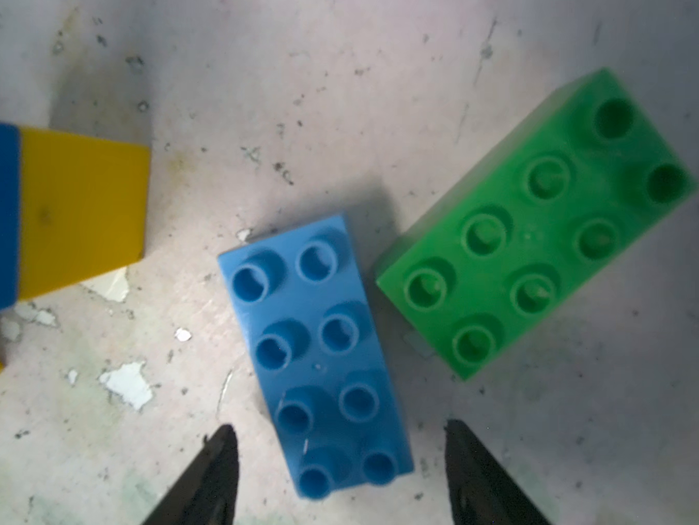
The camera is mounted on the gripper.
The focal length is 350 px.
### Would a move to the left bring the gripper in line with the green oblong brick near (534, 235)? True or false?
False.

### How far apart are the fingertips and the flat light-blue oblong brick near (317, 355)?
27 millimeters.

### Report the distance the green oblong brick near (534, 235) lies ahead of the fingertips along the gripper's heading.
7 millimeters.

### State the up/down offset of the green oblong brick near (534, 235) from the gripper's pointing line in the end effector's frame.
Up: 54 millimeters.

